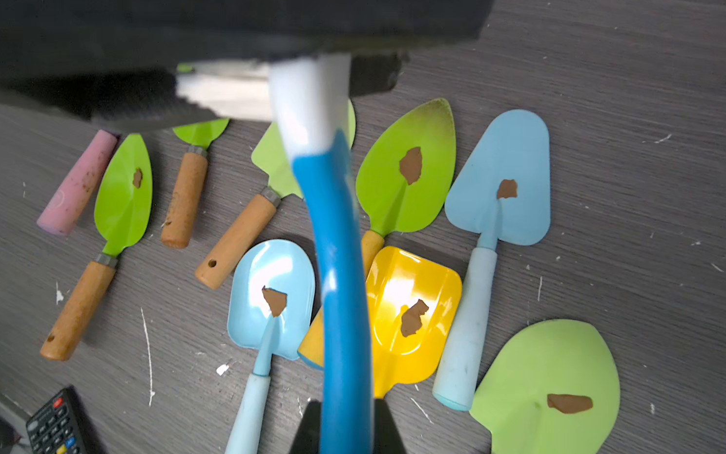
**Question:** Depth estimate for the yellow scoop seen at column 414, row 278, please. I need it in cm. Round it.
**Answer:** Somewhere near 24 centimeters.

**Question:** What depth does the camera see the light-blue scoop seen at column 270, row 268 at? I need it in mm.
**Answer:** Roughly 269 millimeters from the viewpoint.

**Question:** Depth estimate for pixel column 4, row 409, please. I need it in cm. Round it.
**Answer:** Around 30 centimeters.

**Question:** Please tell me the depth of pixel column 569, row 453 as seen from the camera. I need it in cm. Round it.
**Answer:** Looks like 21 centimeters.

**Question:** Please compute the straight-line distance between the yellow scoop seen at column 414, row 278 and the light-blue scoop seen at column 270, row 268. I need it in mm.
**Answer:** The distance is about 118 millimeters.

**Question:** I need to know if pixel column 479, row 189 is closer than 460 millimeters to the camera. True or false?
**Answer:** True

